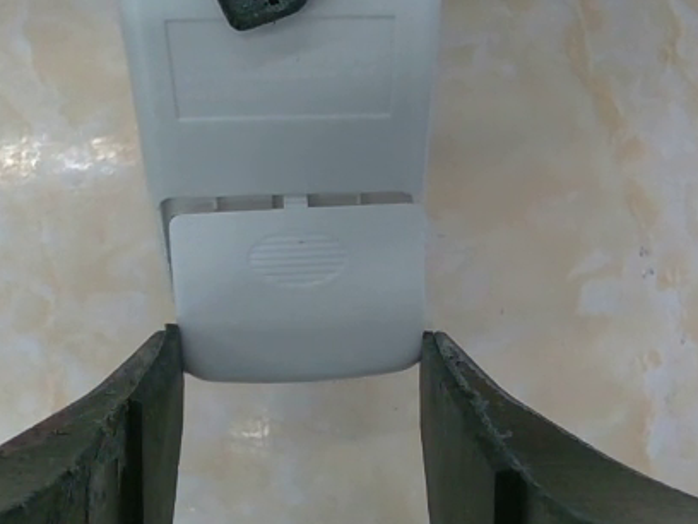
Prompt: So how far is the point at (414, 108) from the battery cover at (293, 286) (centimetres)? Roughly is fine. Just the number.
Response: 4

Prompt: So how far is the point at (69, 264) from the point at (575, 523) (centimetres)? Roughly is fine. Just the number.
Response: 19

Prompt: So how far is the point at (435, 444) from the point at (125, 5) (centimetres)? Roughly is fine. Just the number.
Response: 9

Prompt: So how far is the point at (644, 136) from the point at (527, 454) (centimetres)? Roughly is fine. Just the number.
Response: 19

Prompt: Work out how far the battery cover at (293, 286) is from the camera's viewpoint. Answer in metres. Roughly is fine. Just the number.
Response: 0.14

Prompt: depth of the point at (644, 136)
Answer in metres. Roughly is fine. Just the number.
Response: 0.25

